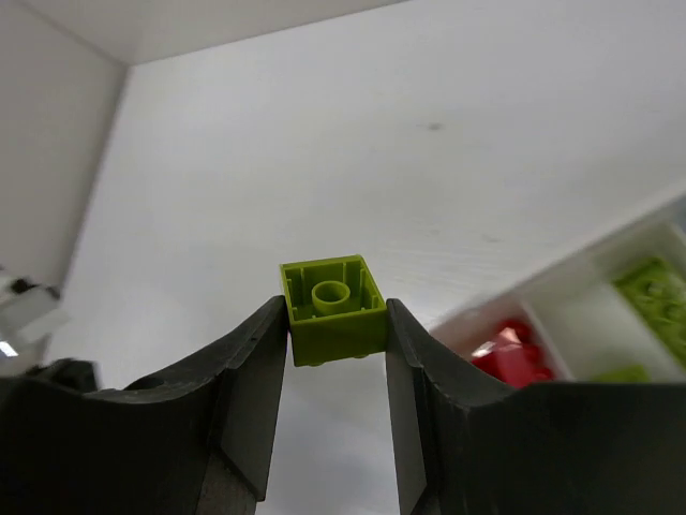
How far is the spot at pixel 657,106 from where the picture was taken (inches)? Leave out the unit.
11.5
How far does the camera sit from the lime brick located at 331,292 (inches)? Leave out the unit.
5.8
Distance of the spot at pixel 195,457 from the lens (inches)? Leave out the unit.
2.4
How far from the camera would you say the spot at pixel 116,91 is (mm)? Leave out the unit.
716
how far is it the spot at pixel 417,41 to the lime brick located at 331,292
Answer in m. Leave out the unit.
0.348
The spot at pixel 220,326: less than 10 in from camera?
no
